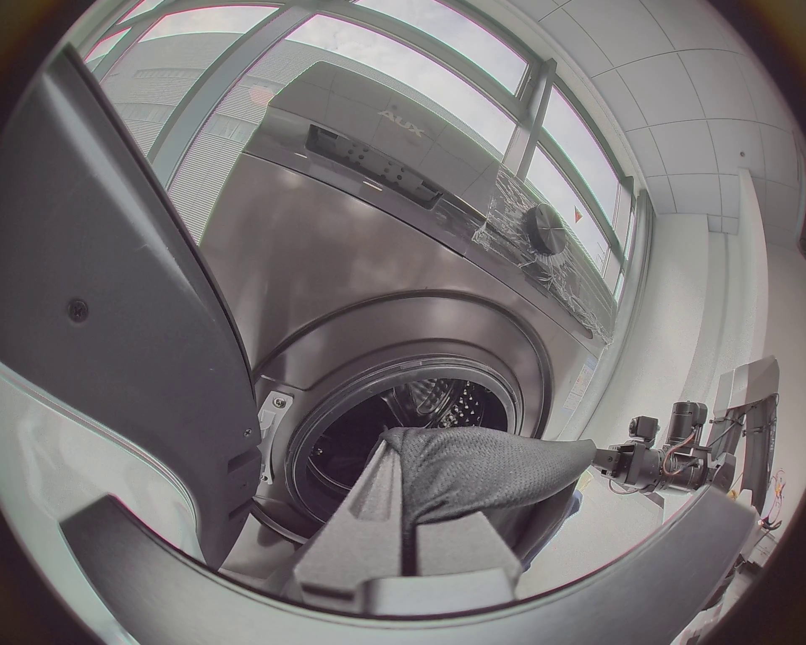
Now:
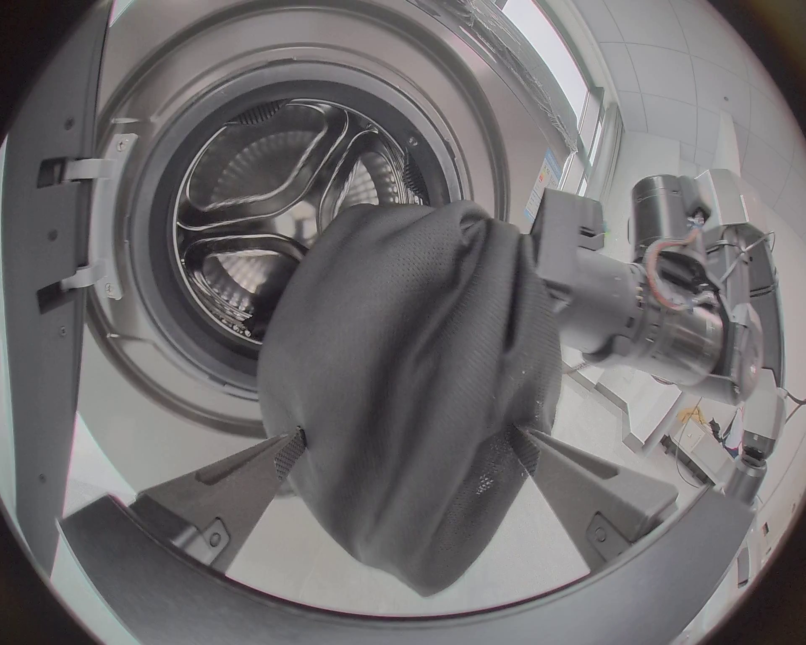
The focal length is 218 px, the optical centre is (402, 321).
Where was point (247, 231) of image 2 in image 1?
hidden
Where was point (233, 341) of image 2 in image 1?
[335, 492]
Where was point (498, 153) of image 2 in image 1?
[547, 381]
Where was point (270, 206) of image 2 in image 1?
hidden
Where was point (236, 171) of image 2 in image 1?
hidden
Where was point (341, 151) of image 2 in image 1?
hidden
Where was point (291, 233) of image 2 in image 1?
hidden
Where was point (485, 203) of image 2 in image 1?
[531, 414]
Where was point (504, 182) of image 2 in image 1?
[548, 398]
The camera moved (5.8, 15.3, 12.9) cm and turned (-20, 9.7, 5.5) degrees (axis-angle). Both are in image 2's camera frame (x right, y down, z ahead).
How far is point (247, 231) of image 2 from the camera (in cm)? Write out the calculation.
Match in image 1: hidden, so can't triangulate
Depth: about 34.2 cm
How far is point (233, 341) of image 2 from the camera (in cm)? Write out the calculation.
Match in image 1: (335, 492)
Lens distortion: too large to triangulate
Depth: about 21.7 cm
